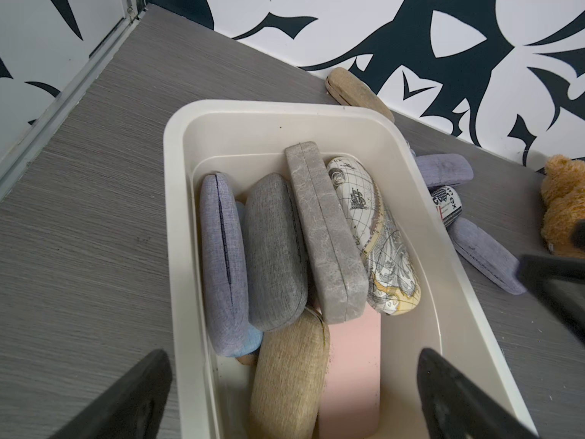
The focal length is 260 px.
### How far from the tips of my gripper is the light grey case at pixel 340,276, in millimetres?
90 mm

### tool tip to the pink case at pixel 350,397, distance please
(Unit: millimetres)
205 mm

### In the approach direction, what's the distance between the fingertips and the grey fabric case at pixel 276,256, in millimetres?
122 mm

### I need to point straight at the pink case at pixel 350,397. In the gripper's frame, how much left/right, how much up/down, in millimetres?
right by 62 mm, then down by 173 mm

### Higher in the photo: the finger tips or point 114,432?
the finger tips

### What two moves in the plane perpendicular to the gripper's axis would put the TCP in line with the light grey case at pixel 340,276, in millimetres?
right by 36 mm, then down by 24 mm

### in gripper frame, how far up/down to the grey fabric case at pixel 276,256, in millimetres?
down by 38 mm

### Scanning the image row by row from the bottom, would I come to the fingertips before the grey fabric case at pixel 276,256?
yes

